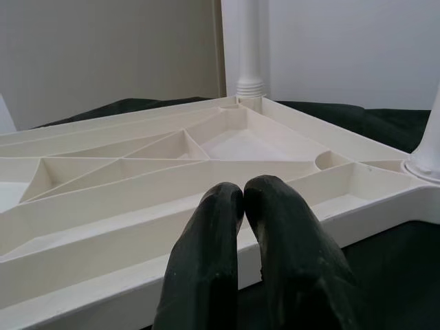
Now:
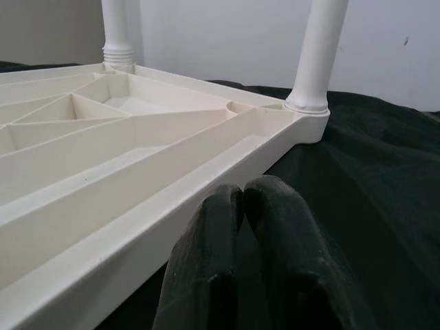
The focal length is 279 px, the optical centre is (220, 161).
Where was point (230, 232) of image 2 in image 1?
on the gripper
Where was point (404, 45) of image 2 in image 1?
out of view
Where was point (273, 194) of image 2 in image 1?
on the gripper
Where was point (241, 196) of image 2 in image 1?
on the gripper
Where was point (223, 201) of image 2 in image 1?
on the gripper
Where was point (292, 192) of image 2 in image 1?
on the gripper
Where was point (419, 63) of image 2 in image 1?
out of view
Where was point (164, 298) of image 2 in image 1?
on the gripper
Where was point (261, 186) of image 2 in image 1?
on the gripper
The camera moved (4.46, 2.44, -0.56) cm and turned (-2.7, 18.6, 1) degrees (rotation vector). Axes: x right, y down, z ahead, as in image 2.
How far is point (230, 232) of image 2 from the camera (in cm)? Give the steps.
Match in image 1: it moves with the camera, so can't triangulate
Estimated depth ~ 6.5 cm
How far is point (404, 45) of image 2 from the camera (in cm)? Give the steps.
Match in image 1: out of view, so can't triangulate
Estimated depth ~ 43.1 cm
